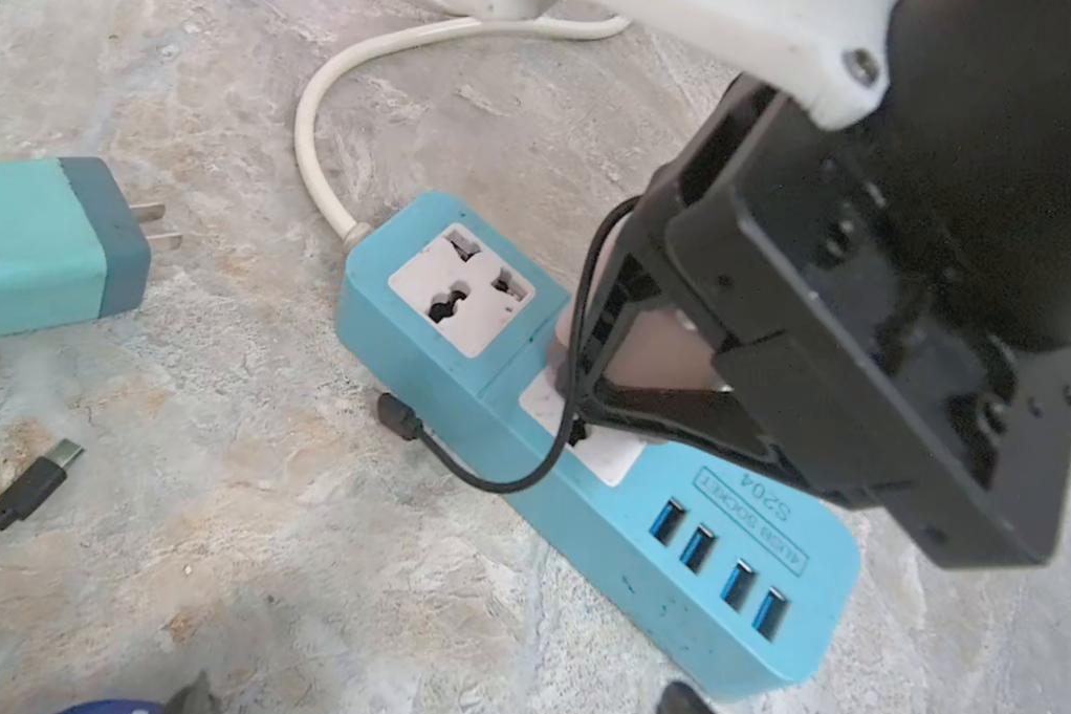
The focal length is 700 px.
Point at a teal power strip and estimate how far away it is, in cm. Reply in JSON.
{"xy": [721, 558], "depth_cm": 19.1}
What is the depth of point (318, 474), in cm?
20.4
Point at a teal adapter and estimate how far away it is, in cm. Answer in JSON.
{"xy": [43, 247], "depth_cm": 18.8}
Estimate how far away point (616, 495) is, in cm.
19.2
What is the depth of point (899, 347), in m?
0.096
